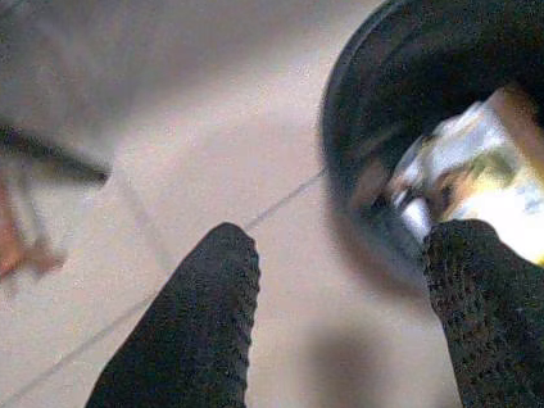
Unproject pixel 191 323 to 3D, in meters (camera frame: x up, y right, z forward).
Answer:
(-0.016, -0.011, 0.071)

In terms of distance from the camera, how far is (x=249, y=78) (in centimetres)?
70.4

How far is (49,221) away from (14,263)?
0.102 m

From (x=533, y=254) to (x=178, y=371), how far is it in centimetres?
39.0

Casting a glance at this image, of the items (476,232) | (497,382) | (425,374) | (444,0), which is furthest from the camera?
(425,374)

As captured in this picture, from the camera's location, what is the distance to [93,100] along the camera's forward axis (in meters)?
0.787

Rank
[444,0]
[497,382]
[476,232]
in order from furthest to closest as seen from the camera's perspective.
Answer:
[444,0] > [476,232] > [497,382]

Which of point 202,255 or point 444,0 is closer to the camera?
point 202,255

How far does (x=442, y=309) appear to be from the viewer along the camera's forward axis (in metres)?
0.098

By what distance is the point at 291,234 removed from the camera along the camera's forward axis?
2.107ft

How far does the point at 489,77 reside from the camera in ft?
1.629

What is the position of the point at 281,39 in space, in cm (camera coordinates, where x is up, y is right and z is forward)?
(22.1, 1.4, 69.9)

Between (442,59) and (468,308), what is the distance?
0.447 m

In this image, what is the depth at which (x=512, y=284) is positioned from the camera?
7.1 centimetres

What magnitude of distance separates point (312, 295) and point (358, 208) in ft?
0.760

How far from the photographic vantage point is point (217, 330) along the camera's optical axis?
7.1 cm

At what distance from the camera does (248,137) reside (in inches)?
27.07

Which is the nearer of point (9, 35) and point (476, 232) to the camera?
point (476, 232)

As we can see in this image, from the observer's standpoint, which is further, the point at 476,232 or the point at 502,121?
the point at 502,121

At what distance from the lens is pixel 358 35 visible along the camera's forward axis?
1.332ft

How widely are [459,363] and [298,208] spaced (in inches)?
21.96

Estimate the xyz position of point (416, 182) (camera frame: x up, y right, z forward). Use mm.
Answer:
(20, 138, 491)

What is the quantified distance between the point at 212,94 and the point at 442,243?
25.68 inches
